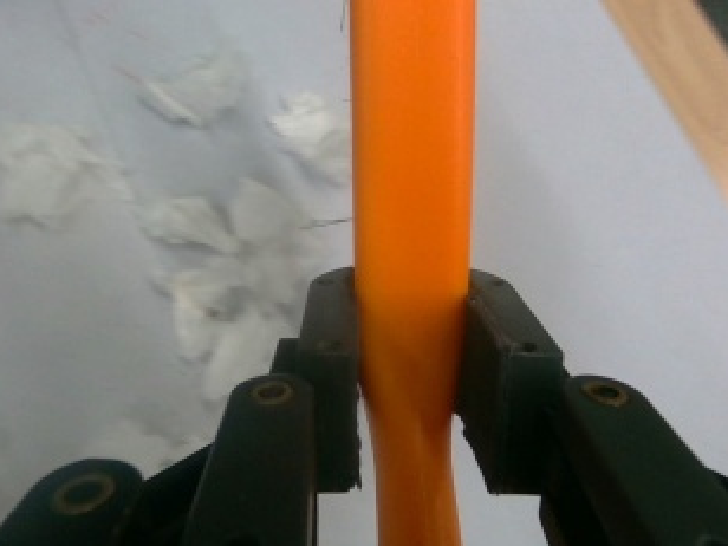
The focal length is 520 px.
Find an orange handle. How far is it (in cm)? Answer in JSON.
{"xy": [412, 34], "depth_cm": 8.2}
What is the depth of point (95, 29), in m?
0.255
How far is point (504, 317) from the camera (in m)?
0.085
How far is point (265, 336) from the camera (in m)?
0.231
